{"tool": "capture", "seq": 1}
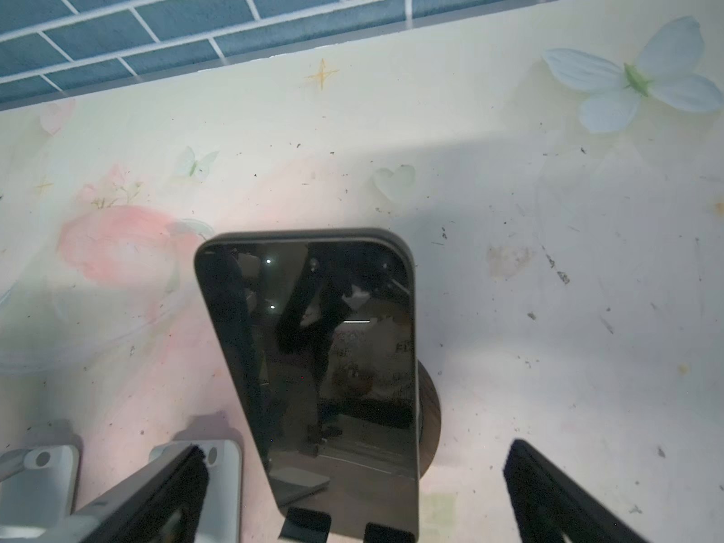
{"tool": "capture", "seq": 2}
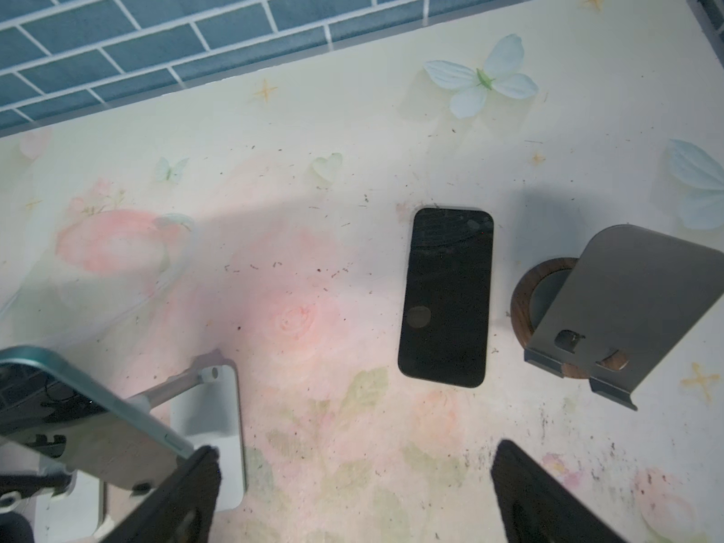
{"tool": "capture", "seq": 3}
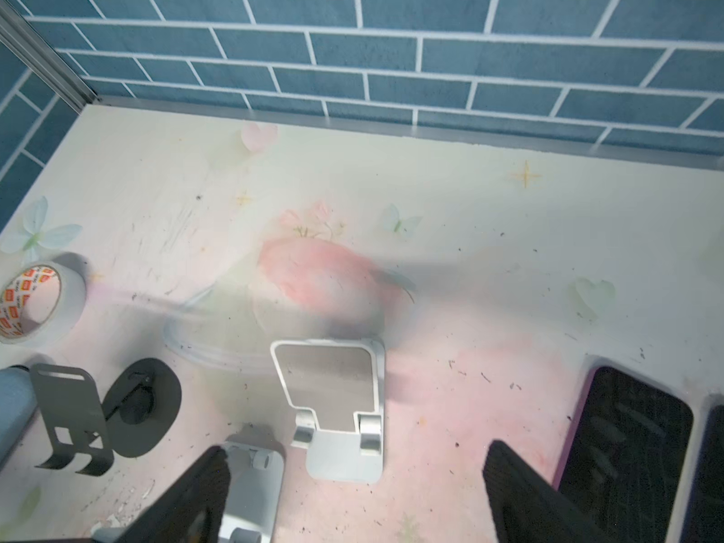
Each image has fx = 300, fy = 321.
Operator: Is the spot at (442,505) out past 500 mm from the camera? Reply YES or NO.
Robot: NO
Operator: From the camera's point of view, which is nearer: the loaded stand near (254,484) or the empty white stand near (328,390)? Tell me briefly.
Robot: The empty white stand is nearer.
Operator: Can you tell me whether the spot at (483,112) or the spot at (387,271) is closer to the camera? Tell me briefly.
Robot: The nearer one is the spot at (387,271).
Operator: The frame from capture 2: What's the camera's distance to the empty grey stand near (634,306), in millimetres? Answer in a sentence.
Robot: The camera is 194 mm from the empty grey stand near (634,306).
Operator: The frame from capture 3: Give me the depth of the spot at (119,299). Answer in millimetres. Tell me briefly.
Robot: Close to 346 mm.
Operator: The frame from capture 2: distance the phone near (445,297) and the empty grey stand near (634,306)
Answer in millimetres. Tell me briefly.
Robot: They're about 123 mm apart.
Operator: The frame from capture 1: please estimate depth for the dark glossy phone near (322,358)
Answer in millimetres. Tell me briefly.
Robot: Maybe 101 mm.
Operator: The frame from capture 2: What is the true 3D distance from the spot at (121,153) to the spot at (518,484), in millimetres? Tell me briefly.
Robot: Around 504 mm, point to point.
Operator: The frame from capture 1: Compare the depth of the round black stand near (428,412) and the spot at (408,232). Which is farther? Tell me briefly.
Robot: The spot at (408,232) is further away.
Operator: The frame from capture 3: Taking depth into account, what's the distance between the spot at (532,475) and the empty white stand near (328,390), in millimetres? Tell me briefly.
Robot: Somewhere around 144 mm.
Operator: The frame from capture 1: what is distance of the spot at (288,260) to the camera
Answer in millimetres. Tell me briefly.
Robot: The depth is 88 mm.
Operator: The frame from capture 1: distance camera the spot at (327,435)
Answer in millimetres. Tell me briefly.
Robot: Maybe 117 mm.
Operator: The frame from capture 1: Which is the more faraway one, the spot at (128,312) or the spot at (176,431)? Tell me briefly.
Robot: The spot at (128,312) is deeper.
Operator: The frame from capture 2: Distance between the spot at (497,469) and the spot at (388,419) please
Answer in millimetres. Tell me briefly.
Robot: I get 181 mm.
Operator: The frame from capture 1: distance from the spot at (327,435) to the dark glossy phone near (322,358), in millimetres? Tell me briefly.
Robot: About 36 mm apart.
